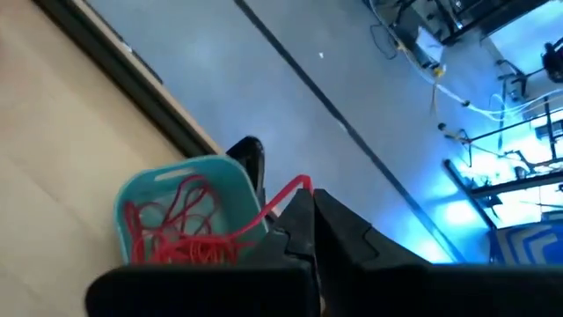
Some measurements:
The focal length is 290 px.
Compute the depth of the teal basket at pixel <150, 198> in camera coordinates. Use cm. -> 25.1 cm
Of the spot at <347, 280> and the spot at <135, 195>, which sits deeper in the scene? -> the spot at <135, 195>
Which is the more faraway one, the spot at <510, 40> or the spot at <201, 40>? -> the spot at <510, 40>
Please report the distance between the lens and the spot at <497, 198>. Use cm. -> 226.7 cm
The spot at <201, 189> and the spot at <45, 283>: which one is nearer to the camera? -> the spot at <45, 283>
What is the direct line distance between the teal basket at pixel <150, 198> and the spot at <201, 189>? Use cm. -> 4.5 cm
